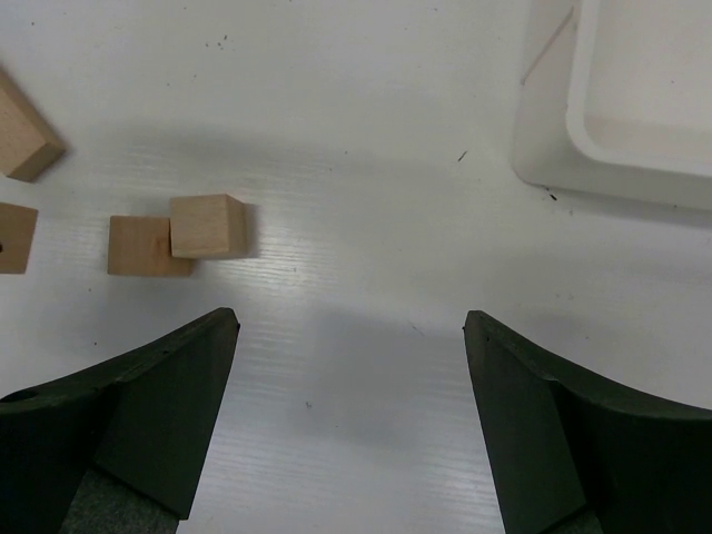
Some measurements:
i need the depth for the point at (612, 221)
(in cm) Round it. The point at (612, 221) sits about 24 cm away.
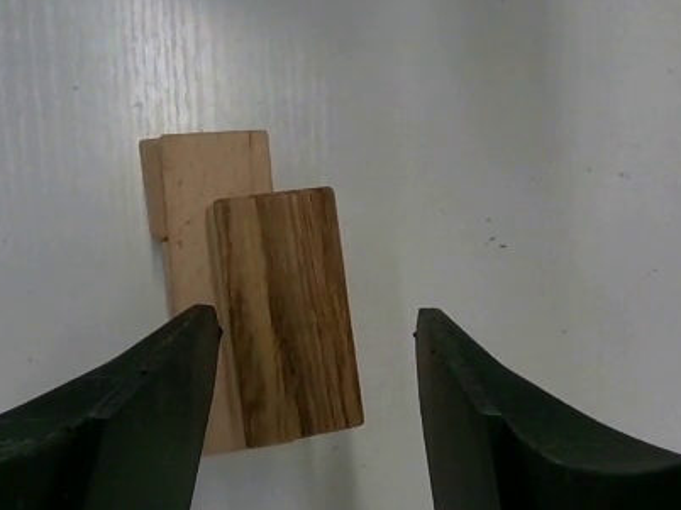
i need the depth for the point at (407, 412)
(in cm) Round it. The point at (407, 412) sits about 24 cm away.
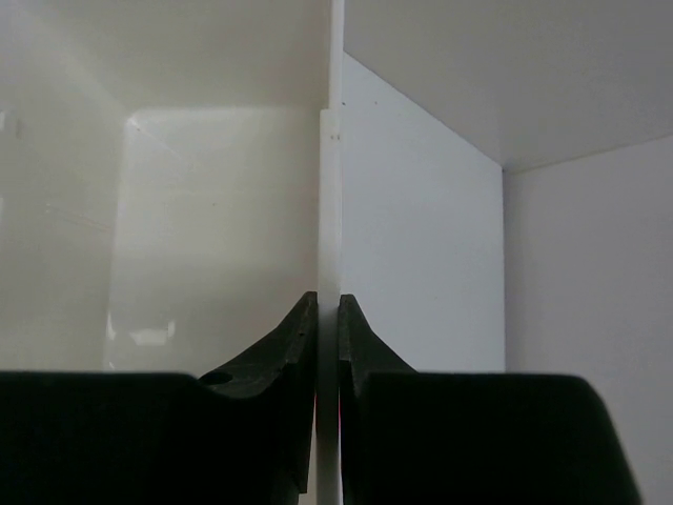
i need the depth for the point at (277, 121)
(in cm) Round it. The point at (277, 121) sits about 24 cm away.
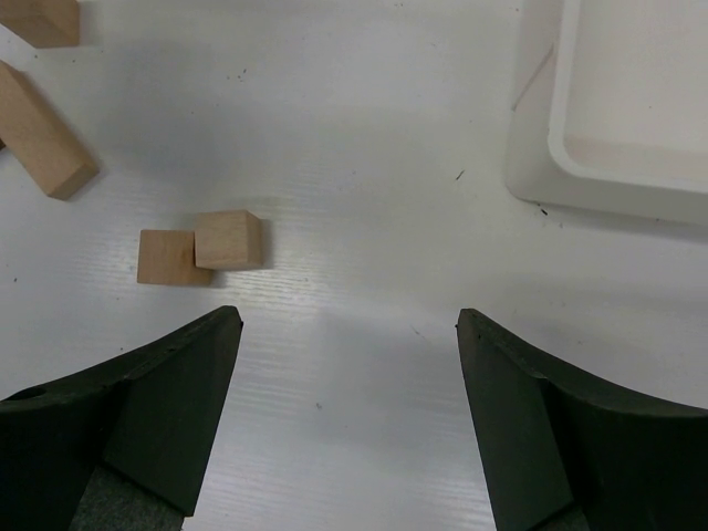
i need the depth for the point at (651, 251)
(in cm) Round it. The point at (651, 251) sits about 25 cm away.
